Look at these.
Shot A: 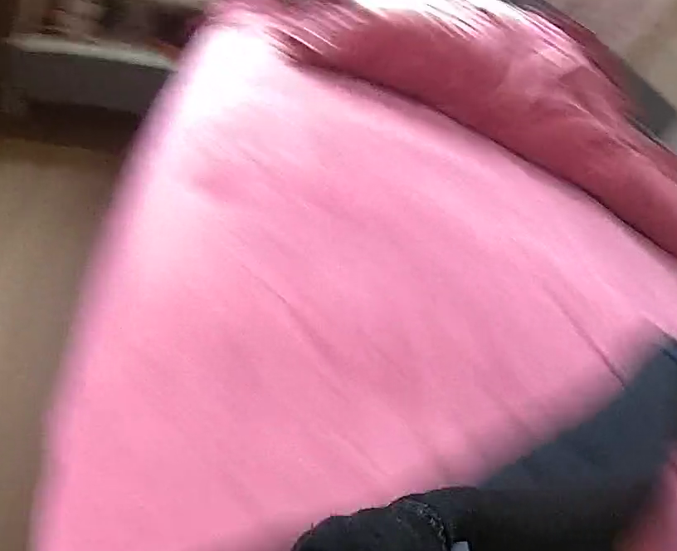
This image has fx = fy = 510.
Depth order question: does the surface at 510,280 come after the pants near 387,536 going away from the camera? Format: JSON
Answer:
{"answer": true}
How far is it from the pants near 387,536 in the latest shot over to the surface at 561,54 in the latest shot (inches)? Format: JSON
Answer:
{"answer_in": 56.6}
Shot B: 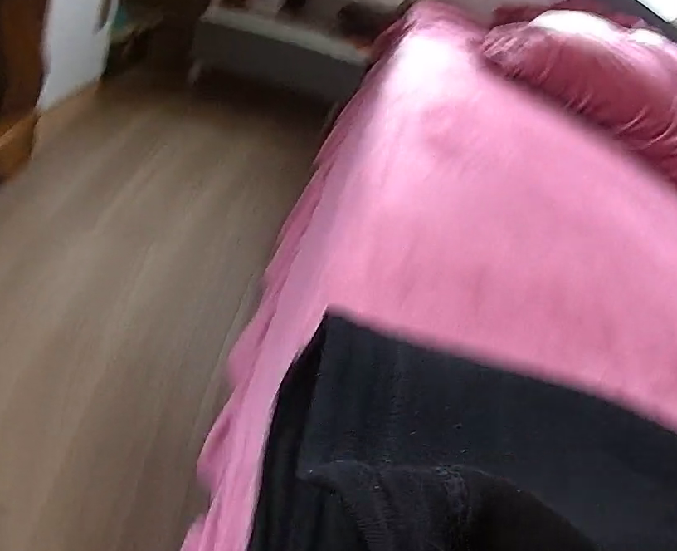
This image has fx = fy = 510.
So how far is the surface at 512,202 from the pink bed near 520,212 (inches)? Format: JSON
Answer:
{"answer_in": 0.8}
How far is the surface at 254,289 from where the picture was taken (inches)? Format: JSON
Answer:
{"answer_in": 39.8}
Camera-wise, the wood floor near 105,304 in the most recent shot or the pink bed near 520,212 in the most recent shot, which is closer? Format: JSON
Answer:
{"answer": "pink bed"}
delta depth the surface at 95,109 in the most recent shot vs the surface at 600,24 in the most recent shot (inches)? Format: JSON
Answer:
{"answer_in": 9.8}
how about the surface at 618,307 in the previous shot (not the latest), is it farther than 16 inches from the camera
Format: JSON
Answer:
{"answer": true}
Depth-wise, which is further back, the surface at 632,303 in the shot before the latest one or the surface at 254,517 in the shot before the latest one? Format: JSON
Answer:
{"answer": "surface at 632,303 in the shot before the latest one"}
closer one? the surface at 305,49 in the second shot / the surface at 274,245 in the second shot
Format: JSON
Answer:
{"answer": "surface at 274,245 in the second shot"}
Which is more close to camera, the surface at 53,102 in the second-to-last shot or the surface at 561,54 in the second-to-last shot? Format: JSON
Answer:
{"answer": "surface at 561,54 in the second-to-last shot"}
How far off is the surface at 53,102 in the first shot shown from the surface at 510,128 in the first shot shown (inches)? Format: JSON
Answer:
{"answer_in": 56.4}
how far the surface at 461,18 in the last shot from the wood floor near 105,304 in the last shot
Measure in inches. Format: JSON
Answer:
{"answer_in": 51.4}
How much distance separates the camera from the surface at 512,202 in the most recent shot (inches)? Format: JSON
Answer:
{"answer_in": 20.4}
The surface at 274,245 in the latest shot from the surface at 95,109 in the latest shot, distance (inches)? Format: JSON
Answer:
{"answer_in": 30.7}
